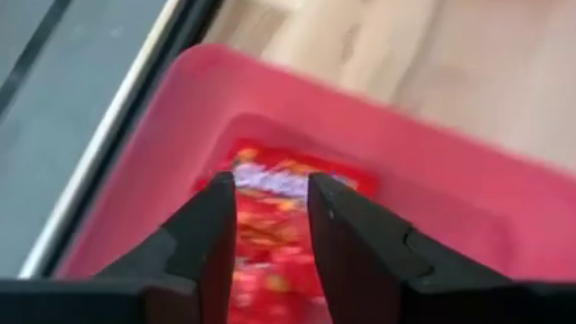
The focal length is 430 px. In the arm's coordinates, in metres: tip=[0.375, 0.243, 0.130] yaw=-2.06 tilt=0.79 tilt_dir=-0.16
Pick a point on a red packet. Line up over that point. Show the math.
Red packet: pixel (272, 231)
Where the gripper would land: (330, 242)
Error right in the picture ≈ -0.026 m
Error up in the picture ≈ 0.003 m
Picture right, in the arm's axes = (cos(yaw), sin(yaw)) = (cos(-2.06), sin(-2.06)) = (-0.470, -0.883)
Picture up, in the arm's axes = (-sin(yaw), cos(yaw)) = (0.883, -0.470)
Move = error right × picture right + error up × picture up = -0.026 × (-0.470, -0.883) + 0.003 × (0.883, -0.470) = (0.015, 0.022) m
Target = tip + move = (0.375, 0.243) + (0.015, 0.022) = (0.390, 0.265) m
Distance to move = √(0.015² + 0.022²) = 0.027 m
Already lined up (within 0.02 m)? 0.027 ≥ 0.02, so no
